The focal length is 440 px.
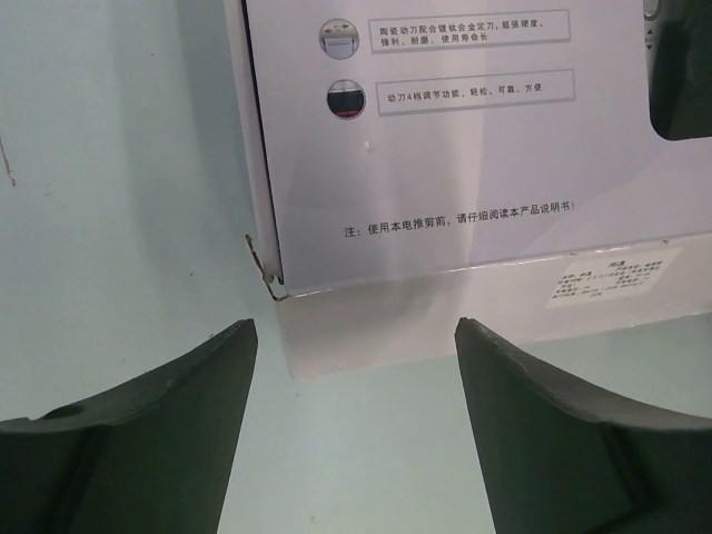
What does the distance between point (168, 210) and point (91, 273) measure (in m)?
0.049

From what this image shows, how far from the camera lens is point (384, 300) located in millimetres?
142

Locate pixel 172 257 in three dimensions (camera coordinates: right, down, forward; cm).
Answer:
(-9.7, -0.7, 22.5)

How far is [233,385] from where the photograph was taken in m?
0.123

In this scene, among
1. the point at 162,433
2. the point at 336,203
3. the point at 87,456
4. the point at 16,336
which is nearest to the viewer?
the point at 87,456

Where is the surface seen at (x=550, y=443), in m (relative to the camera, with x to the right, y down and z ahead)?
(0.034, 0.031, 0.078)

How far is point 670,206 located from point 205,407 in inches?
6.47

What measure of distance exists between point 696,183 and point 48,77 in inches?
10.85

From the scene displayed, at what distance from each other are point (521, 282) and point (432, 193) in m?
0.045

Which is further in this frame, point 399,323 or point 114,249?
point 114,249

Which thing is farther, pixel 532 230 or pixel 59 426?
pixel 532 230

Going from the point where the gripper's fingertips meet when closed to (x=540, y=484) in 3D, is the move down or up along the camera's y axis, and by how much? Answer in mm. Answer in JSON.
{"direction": "down", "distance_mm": 23}

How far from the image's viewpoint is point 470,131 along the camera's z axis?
13.7 cm

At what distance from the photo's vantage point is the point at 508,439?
9.9 cm

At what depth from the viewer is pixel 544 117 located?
0.142 m

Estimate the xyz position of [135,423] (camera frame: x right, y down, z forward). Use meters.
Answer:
(-0.037, 0.025, 0.071)

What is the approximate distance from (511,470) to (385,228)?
0.243ft

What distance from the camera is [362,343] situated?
156 millimetres

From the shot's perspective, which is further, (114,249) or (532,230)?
(114,249)

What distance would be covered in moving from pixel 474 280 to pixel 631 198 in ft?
0.208

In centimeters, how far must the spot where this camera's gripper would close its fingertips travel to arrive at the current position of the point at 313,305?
1.9

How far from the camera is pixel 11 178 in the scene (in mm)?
204

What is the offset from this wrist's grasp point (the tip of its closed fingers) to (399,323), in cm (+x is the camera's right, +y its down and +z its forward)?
(1.6, 0.1, 0.2)

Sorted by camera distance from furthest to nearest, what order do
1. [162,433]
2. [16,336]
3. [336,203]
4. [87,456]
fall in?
[16,336] > [336,203] > [162,433] > [87,456]

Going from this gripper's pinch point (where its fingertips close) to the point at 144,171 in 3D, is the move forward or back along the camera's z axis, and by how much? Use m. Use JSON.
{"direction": "forward", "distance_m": 0.066}

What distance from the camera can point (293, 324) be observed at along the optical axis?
0.141 metres

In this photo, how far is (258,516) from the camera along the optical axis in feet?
0.840
